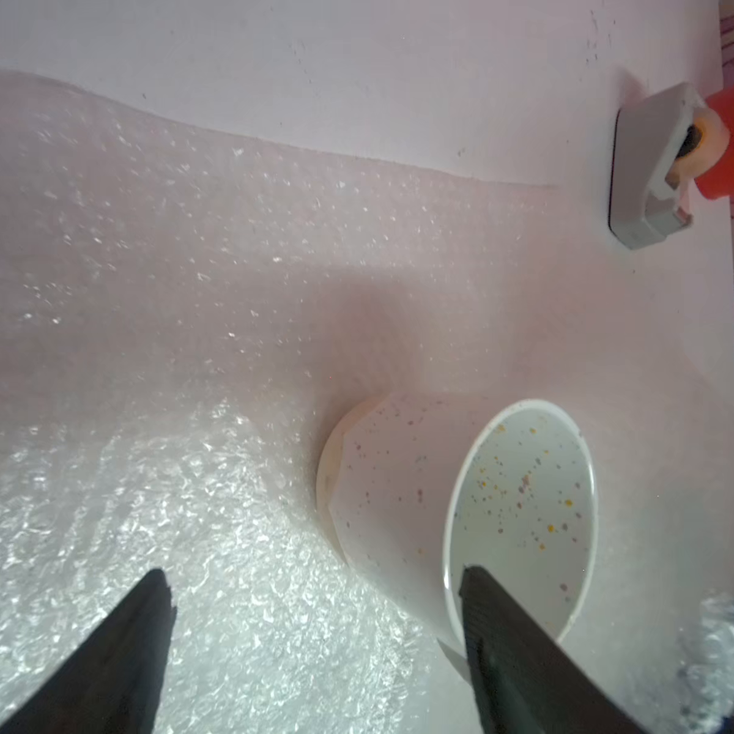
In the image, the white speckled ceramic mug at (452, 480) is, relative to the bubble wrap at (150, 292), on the right.
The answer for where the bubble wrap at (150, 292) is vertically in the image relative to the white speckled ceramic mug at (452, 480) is up.
